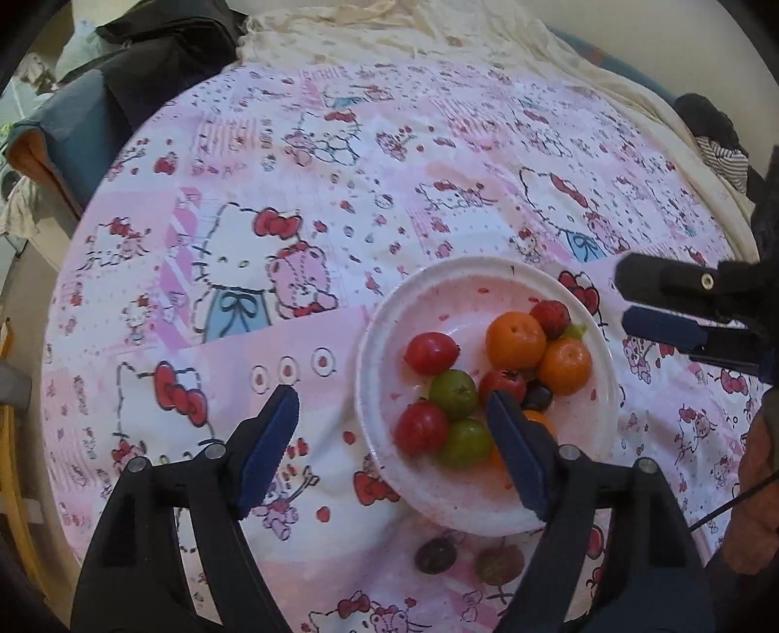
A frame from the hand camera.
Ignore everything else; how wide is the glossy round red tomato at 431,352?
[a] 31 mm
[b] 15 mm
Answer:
a
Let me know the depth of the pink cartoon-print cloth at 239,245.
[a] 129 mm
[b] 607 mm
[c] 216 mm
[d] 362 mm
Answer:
c
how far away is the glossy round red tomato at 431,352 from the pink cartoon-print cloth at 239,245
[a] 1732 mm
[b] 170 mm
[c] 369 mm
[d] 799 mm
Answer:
b
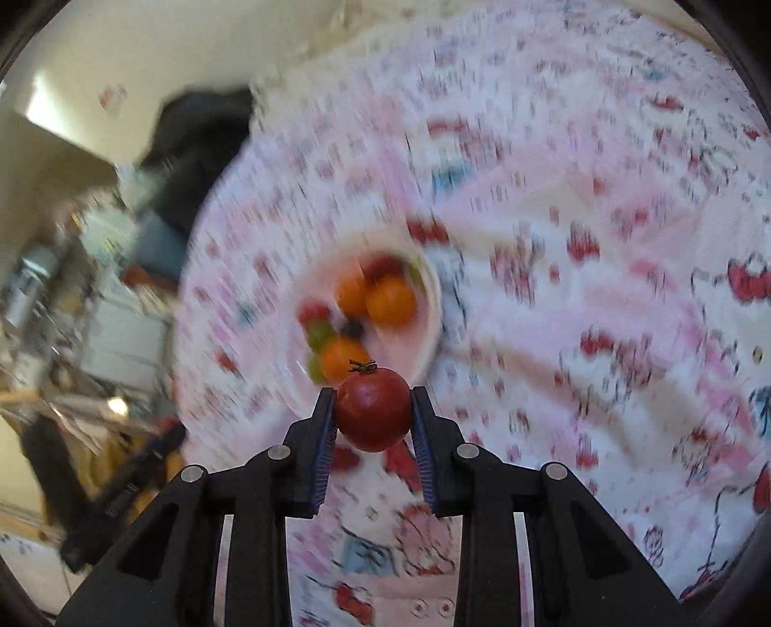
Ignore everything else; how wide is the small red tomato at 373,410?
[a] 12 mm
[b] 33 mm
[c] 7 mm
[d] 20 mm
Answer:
b
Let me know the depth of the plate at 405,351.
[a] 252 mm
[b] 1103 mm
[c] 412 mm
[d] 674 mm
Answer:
a
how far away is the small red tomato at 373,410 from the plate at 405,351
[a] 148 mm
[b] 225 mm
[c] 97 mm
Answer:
a
